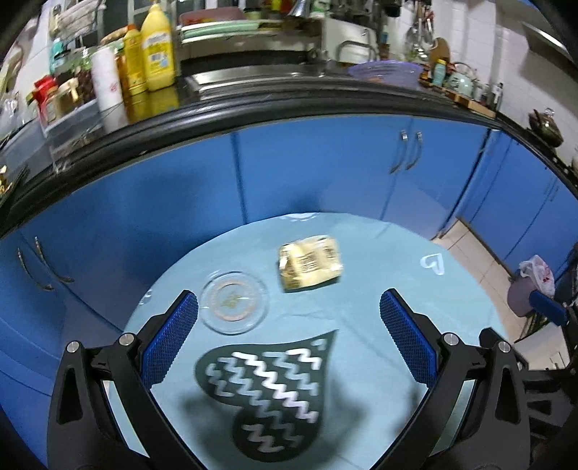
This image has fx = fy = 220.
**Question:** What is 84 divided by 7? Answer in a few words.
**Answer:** It is twelve

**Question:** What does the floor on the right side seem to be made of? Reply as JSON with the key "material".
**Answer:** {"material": "tile"}

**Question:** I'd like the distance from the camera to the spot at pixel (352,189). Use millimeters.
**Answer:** 433 mm

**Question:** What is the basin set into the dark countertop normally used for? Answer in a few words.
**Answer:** Washing dishes

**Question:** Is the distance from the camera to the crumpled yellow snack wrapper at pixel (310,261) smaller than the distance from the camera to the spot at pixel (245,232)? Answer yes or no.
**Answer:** yes

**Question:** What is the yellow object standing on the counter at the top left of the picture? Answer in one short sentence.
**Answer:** It is a yellow plastic bottle.

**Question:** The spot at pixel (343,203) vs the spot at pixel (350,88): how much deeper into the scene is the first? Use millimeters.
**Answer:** 143 mm

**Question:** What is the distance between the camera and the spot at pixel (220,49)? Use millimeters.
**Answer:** 515 mm

